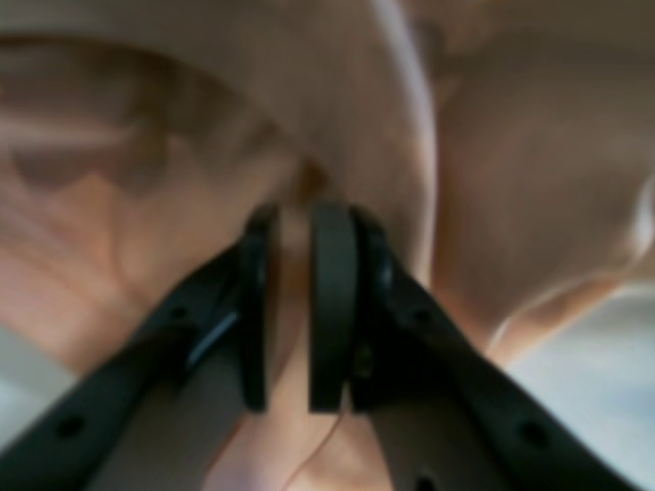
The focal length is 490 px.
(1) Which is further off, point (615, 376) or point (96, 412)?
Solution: point (615, 376)
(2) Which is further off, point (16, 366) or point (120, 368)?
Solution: point (16, 366)
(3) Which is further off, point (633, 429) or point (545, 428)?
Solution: point (633, 429)
